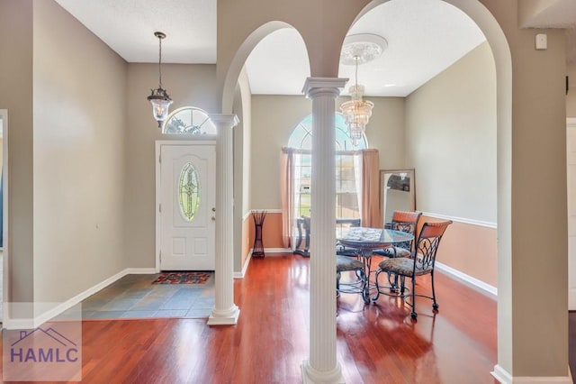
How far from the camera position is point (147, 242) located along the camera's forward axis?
4238mm

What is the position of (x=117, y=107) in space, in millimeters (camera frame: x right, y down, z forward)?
(-2558, -1262, 3971)

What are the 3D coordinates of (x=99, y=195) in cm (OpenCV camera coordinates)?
(-257, 4, 361)

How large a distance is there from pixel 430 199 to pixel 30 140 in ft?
18.4

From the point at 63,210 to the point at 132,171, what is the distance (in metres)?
1.33

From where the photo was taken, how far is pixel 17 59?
8.54 feet

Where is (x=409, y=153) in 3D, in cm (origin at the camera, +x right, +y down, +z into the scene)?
(256, -80, 555)

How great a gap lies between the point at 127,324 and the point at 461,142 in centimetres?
491

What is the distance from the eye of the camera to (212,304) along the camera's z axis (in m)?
3.15

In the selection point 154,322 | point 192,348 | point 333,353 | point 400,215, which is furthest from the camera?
point 400,215

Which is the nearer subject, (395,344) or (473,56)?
(395,344)

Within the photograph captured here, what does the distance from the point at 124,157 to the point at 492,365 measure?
504 cm

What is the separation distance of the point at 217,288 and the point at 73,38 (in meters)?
3.32

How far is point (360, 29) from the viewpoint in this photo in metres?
3.20

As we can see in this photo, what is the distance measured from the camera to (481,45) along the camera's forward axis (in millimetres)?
3531

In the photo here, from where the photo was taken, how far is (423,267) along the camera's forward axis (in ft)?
9.59

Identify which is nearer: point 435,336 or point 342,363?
point 342,363

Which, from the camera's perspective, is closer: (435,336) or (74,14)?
(435,336)

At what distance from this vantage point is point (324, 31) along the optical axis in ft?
6.24

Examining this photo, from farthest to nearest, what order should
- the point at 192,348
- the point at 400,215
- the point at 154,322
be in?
the point at 400,215 > the point at 154,322 > the point at 192,348

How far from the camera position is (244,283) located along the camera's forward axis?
3807 mm

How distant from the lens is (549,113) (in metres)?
1.87

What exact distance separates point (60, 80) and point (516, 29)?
4279mm
